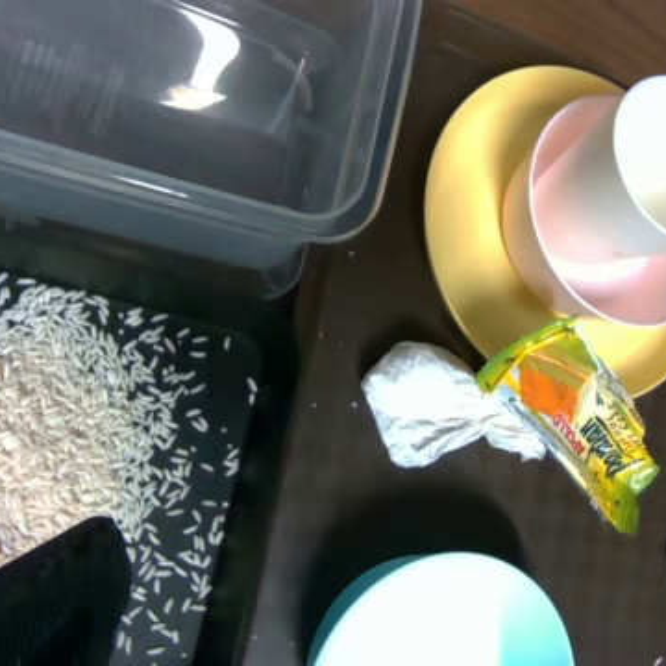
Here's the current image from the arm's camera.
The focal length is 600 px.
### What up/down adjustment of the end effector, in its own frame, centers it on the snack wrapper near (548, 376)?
Down 0.066 m.

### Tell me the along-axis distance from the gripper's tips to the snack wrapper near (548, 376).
Approx. 0.168 m.

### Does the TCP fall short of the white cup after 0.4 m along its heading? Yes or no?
No.

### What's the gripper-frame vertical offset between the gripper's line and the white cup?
Up 0.013 m.

